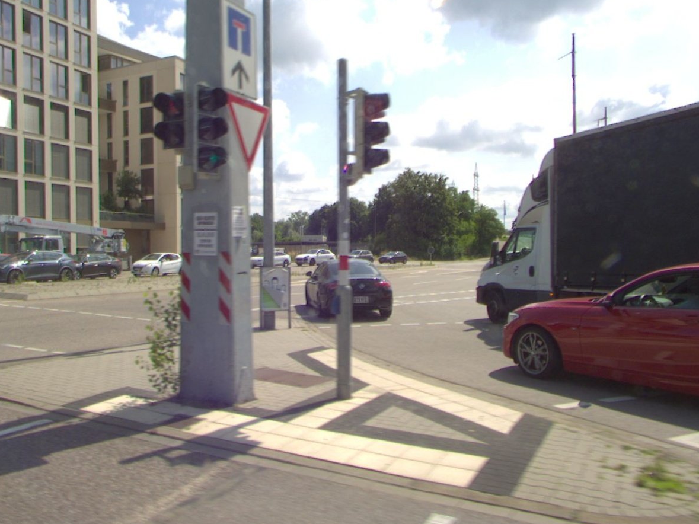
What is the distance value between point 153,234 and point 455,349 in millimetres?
62668

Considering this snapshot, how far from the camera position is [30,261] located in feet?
78.9

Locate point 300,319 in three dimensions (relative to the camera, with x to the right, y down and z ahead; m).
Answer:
(-1.23, 1.34, 14.02)

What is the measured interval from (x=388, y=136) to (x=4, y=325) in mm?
9846

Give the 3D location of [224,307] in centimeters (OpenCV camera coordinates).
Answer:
(-125, 44, 574)

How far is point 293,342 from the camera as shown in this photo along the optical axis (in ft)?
33.7

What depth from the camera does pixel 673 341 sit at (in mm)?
6050

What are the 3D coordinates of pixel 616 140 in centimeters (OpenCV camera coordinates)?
(460, -203, 1060)

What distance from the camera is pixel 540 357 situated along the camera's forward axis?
734 cm

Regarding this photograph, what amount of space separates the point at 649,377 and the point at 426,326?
694 cm

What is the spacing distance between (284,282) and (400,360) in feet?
14.0

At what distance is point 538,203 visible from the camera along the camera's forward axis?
12428 mm

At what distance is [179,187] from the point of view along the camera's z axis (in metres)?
65.8

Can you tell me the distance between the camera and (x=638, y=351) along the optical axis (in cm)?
633

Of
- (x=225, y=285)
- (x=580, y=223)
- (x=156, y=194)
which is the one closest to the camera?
(x=225, y=285)

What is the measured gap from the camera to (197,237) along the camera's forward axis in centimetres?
6590

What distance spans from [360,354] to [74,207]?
5035 centimetres

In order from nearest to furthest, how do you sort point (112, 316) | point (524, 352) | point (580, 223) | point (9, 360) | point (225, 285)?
point (225, 285), point (524, 352), point (9, 360), point (580, 223), point (112, 316)

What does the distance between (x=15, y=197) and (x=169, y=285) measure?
3131 centimetres

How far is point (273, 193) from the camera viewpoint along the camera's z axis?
39.8 ft

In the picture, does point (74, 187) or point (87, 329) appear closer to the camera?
point (87, 329)

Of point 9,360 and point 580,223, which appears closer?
point 9,360
